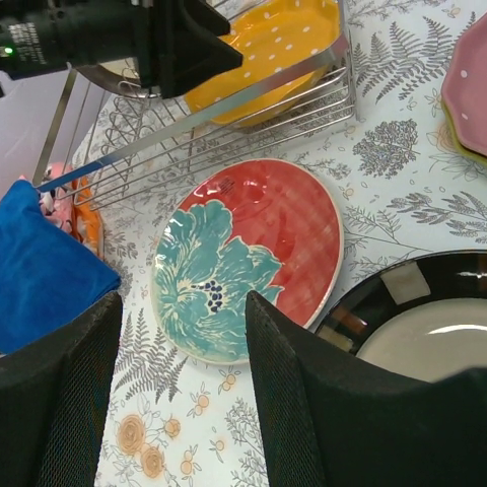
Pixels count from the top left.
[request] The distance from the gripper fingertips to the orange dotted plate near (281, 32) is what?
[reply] 44.2 cm
